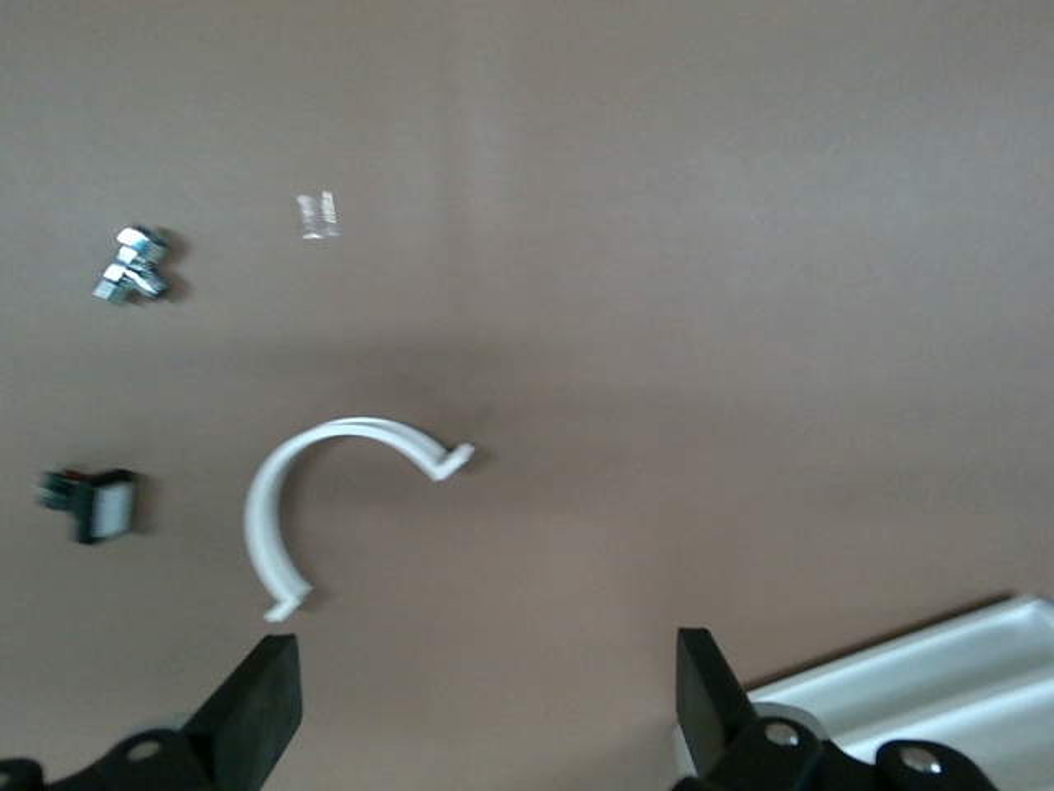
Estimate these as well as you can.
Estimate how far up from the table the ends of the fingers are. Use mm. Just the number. 290
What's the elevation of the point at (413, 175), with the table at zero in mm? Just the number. 0
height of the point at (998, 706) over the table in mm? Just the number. 87
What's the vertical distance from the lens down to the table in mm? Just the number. 438
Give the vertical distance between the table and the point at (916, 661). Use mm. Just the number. 20
